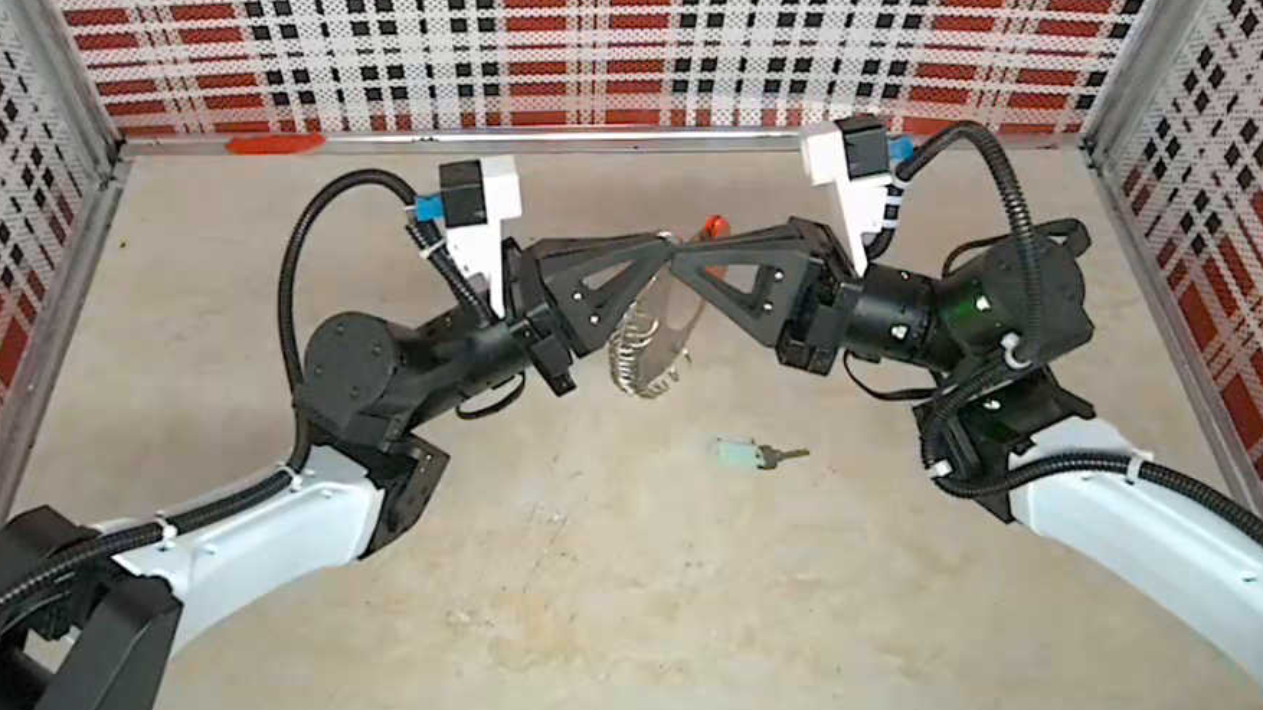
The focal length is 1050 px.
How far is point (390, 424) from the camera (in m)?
0.637
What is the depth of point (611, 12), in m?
1.179
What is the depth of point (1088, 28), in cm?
117.0
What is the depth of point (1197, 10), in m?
1.093
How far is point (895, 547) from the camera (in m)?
0.923
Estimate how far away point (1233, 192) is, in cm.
105.1
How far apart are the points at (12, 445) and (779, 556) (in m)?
0.746
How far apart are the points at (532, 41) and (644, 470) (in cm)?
51.4
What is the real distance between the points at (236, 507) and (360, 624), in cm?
38.5
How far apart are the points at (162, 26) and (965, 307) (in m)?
0.927
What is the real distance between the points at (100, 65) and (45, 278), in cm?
24.9
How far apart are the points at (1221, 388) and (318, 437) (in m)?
0.929
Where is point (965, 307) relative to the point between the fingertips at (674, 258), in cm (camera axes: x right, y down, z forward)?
15.8, 2.7, -5.9
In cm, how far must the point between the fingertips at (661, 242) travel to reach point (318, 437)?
24.1
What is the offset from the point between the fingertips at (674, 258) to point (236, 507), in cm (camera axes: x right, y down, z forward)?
-23.9, 12.8, -10.5
